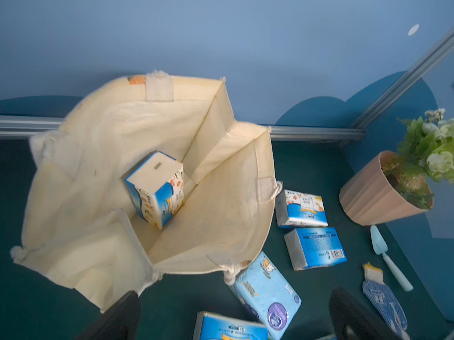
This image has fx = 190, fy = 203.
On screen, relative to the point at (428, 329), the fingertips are higher.
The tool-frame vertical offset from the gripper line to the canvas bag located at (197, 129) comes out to 0.8 centimeters up.
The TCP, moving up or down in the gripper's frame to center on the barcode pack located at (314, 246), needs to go 26.9 centimeters down.
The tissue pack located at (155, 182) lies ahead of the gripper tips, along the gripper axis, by 22.2 centimeters.
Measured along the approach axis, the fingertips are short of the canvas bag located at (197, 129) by 28.0 centimeters.
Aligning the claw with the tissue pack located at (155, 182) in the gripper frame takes 13.4 centimeters left and 6.2 centimeters down.
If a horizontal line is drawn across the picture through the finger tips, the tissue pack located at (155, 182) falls above it.
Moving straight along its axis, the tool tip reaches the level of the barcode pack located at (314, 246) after 29.4 centimeters.
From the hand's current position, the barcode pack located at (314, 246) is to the right.
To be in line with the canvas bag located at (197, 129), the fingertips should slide 6.8 centimeters left.
